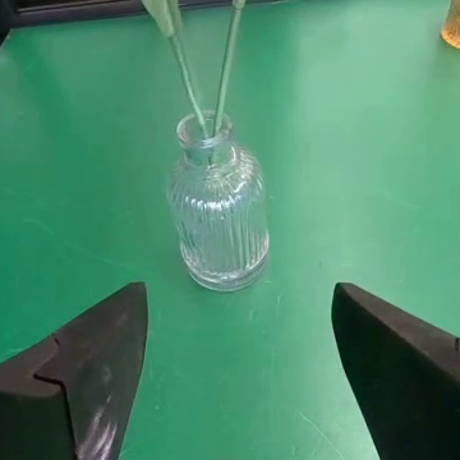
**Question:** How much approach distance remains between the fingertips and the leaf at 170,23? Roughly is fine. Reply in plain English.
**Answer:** Only counting the approach direction, the leaf at 170,23 is forward of the fingertip plane by 12 centimetres.

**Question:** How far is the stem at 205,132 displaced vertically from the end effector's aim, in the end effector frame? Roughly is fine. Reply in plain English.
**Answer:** Looking through the wrist camera, the vertical separation between the gripper's forward line and the stem at 205,132 is 3 centimetres up.

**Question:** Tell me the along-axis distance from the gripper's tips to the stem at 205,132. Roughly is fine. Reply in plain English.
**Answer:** The approach-axis offset between the TCP and the stem at 205,132 is 12 centimetres.

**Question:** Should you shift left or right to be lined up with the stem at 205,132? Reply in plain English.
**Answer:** In this image, the stem at 205,132 sits on the gripper's left.

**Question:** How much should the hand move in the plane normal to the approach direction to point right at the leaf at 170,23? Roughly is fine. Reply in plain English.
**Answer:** To line the gripper up with the leaf at 170,23 in its own frame, it should move 3 centimetres left and 8 centimetres up.

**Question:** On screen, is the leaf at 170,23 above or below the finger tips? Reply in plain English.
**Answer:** In the camera image, the leaf at 170,23 is above the finger tips.

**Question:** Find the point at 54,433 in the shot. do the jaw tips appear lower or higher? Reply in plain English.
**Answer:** The jaw tips are higher in the shot.

